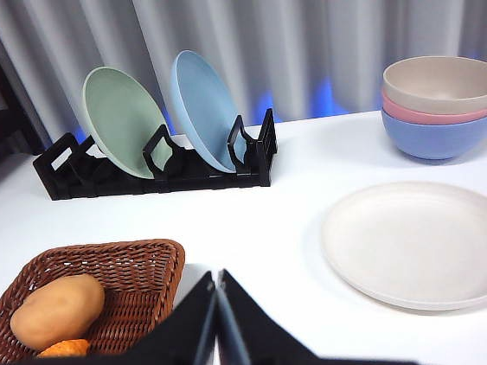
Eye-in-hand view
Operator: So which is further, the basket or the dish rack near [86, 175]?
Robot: the dish rack
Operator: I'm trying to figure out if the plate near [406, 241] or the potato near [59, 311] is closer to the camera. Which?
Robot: the potato
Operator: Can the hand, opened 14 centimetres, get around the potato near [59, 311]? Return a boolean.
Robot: true
